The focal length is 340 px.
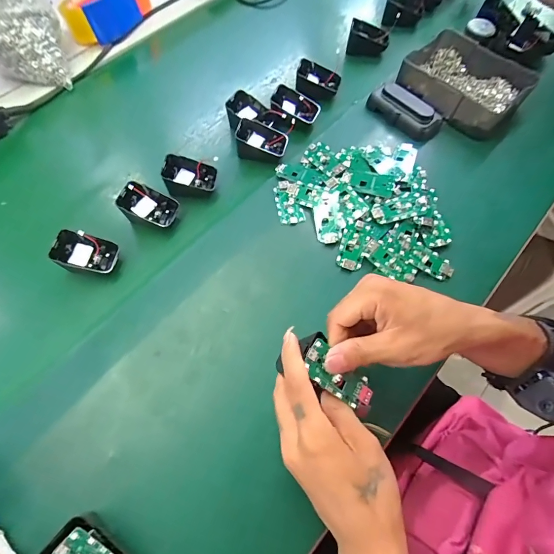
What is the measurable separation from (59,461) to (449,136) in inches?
24.59

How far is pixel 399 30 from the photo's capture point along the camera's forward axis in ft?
2.171

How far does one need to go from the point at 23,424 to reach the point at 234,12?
825 mm

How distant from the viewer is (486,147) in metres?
0.515

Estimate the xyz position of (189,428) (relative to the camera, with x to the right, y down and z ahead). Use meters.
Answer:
(-0.088, 0.152, 0.332)

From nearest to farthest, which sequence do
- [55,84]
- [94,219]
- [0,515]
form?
[0,515]
[55,84]
[94,219]

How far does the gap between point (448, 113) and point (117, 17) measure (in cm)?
58.7

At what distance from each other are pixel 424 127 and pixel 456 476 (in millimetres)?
450

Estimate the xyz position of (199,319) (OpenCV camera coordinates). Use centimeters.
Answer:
(-8.8, 4.8, 37.9)

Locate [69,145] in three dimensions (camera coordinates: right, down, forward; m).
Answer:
(-0.369, -0.232, 0.592)

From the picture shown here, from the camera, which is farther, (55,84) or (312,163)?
(55,84)

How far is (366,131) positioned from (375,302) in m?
0.347

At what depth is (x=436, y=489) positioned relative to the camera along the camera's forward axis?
0.395 meters

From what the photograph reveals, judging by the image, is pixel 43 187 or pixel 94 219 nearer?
pixel 43 187

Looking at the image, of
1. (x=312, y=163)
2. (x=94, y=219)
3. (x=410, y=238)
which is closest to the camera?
(x=410, y=238)

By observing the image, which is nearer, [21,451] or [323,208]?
[21,451]

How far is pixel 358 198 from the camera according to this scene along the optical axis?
1.441ft

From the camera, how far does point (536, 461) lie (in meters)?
0.379

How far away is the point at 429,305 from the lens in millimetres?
269

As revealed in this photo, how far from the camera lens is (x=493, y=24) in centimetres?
61.1

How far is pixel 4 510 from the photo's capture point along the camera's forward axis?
0.909 ft

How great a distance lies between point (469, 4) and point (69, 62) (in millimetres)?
751

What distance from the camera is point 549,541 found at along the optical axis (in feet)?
0.921
